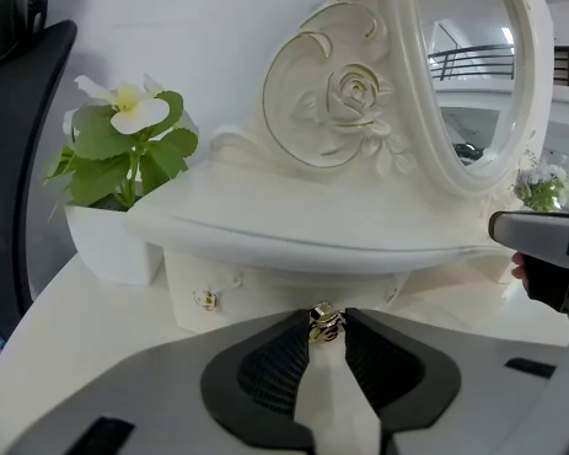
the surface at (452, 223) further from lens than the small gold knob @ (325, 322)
Yes.
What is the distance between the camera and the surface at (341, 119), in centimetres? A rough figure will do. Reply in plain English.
The surface at (341, 119) lies at roughly 15 centimetres from the camera.
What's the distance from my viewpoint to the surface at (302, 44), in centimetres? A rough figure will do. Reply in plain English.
The z-distance from the camera to the surface at (302, 44) is 12 centimetres.
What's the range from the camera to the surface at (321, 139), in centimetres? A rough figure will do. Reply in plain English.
The camera is separated from the surface at (321, 139) by 17 centimetres.
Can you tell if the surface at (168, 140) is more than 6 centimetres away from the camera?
Yes.
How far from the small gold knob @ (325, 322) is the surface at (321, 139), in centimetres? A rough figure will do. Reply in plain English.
A straight line from the surface at (321, 139) to the small gold knob @ (325, 322) would be 16 centimetres long.
